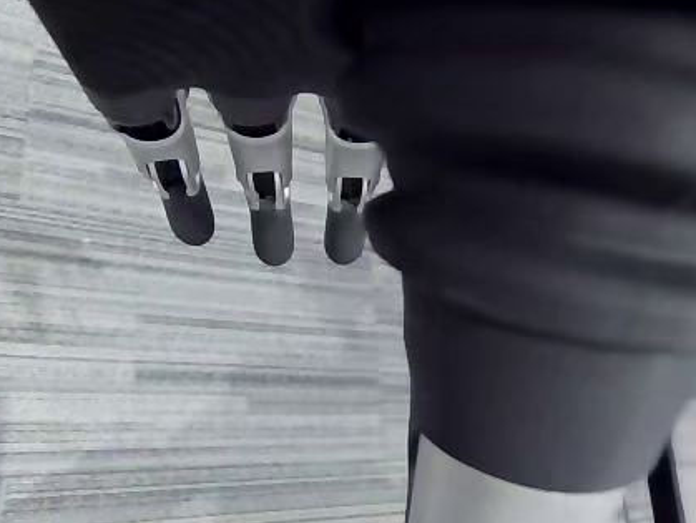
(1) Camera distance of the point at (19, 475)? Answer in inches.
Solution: 19.9
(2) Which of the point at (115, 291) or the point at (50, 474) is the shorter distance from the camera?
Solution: point at (50, 474)
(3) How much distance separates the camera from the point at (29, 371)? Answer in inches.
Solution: 21.4
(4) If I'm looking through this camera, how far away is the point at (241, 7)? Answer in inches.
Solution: 2.7
